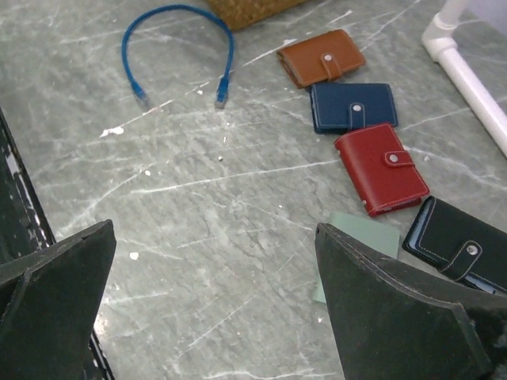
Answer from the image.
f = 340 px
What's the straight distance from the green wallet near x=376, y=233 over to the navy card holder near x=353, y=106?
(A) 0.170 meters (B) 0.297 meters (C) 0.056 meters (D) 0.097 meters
(A) 0.170 meters
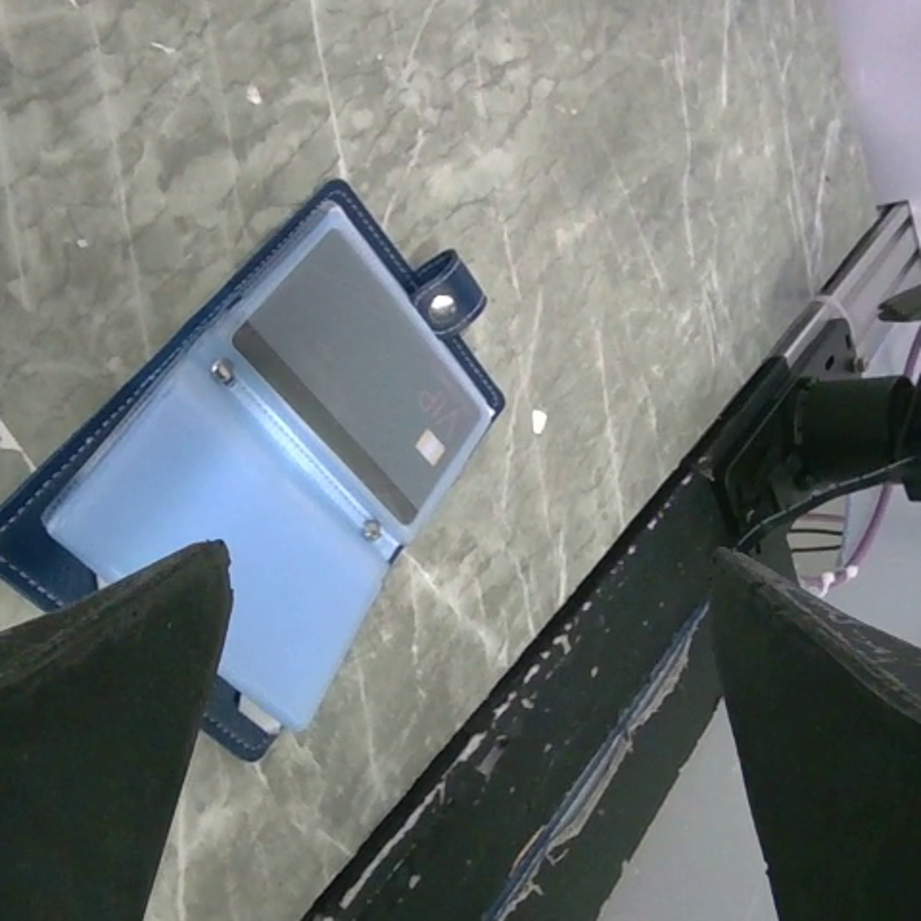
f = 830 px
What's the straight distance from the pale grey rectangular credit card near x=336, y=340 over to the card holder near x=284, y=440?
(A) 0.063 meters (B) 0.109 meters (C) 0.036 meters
(C) 0.036 meters
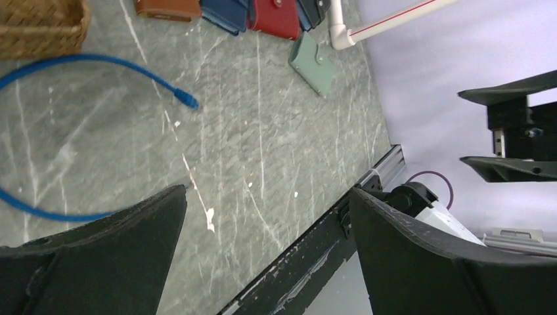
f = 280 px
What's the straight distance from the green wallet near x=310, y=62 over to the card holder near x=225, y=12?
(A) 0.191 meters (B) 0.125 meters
(A) 0.191 meters
